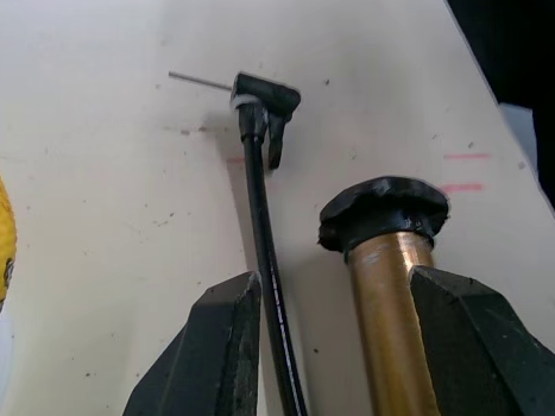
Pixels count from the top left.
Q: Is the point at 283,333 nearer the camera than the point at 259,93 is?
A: Yes
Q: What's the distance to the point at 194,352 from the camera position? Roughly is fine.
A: About 68 mm
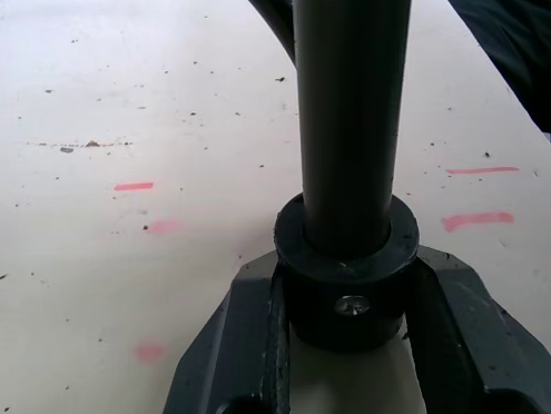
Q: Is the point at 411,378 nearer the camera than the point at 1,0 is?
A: Yes
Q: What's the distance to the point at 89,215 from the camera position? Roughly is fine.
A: About 125 mm
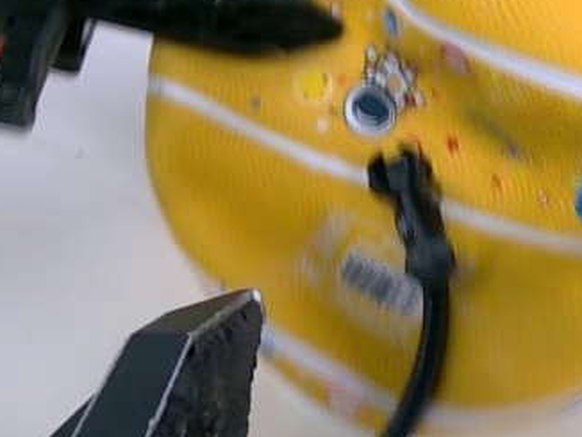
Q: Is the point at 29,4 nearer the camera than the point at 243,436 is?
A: No
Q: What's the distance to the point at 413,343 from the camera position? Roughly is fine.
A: About 202 mm
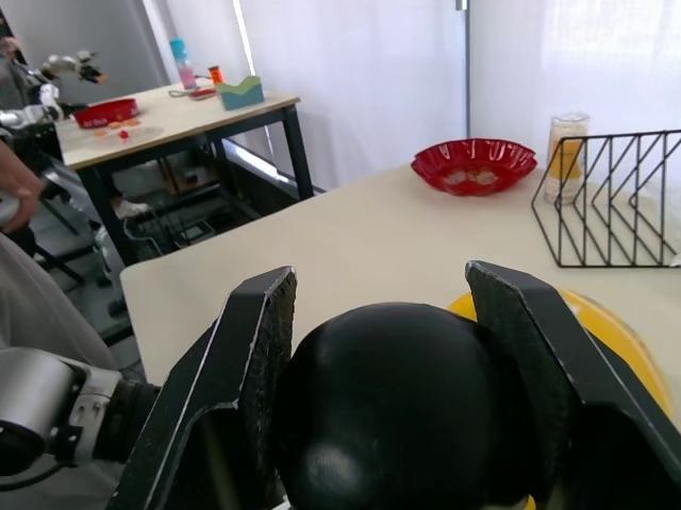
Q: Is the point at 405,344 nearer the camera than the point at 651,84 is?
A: Yes
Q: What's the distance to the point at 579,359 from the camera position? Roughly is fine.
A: About 61 mm
